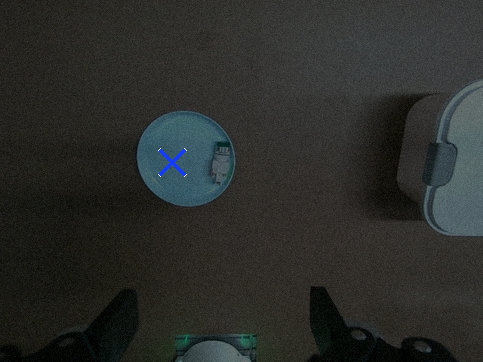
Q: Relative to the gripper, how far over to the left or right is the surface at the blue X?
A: Left 12.9 centimetres
